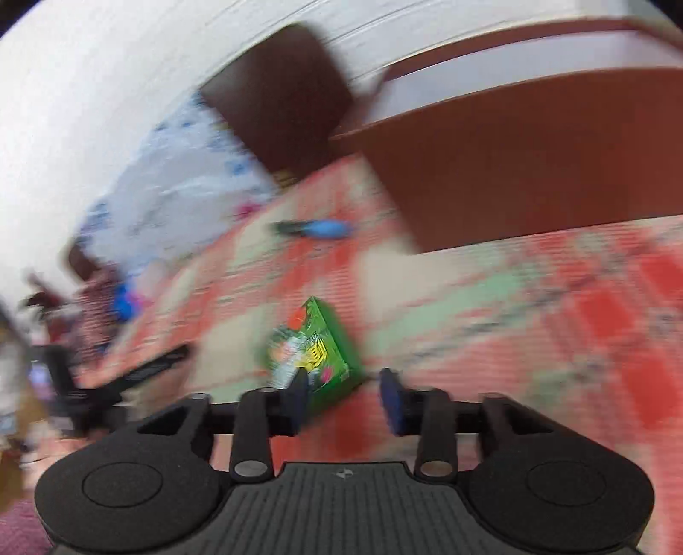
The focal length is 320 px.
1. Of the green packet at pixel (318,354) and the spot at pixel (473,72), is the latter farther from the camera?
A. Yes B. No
A.
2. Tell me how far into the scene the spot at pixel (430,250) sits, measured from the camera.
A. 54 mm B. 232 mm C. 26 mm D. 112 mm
B.
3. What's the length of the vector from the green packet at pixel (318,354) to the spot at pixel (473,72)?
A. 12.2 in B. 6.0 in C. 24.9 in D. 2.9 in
A.
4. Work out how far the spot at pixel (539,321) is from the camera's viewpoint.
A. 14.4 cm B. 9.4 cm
A.
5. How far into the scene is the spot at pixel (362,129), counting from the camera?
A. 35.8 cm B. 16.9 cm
B.
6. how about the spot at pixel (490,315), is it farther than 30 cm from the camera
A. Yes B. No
B.
